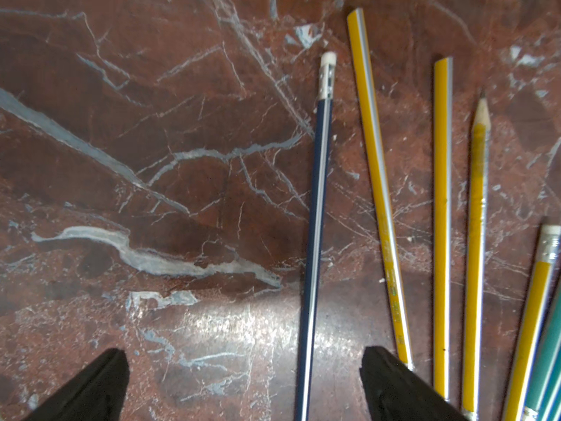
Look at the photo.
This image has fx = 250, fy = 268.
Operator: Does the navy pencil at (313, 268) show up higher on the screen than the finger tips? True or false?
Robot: true
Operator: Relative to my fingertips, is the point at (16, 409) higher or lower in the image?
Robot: lower
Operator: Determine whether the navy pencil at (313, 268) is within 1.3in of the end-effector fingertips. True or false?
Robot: false
